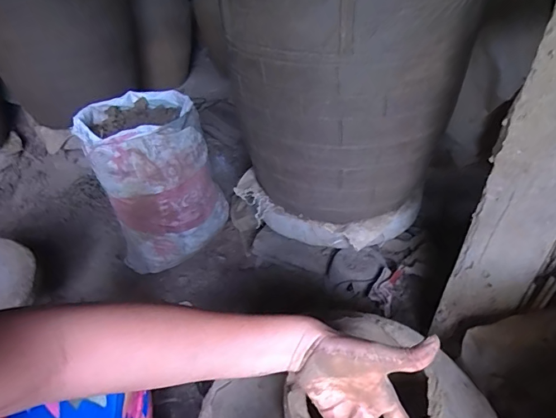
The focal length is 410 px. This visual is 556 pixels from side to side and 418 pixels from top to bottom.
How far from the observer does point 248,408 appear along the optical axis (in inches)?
19.73

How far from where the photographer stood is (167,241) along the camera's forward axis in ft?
3.459

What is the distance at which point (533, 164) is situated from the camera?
46.7cm

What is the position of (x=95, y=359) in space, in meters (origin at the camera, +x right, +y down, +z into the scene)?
(-0.129, 0.106, 0.290)

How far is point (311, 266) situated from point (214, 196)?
0.323 meters

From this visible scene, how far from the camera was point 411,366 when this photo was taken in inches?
12.58

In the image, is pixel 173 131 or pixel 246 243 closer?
pixel 173 131

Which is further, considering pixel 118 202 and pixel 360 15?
pixel 118 202

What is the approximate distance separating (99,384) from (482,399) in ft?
1.485

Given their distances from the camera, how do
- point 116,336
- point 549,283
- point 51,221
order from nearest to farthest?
point 116,336 → point 549,283 → point 51,221

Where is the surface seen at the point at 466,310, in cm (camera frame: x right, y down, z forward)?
(28.8, 15.5, 62.9)

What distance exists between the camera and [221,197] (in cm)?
114.1

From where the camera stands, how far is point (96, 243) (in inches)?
50.38

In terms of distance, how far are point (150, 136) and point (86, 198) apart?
0.516m

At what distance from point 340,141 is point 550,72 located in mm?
301

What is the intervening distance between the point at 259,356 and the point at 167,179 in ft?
2.252

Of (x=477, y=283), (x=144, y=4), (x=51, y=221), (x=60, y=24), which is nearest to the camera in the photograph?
(x=477, y=283)

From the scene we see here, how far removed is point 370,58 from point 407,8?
0.243 feet

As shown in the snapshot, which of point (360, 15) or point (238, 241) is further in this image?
point (238, 241)

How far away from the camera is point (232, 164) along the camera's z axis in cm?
136.5

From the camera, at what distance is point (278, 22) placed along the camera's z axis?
0.549m

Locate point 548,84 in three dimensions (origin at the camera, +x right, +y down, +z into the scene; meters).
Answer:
(0.279, -0.128, 0.425)

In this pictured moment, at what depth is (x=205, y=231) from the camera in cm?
107.6
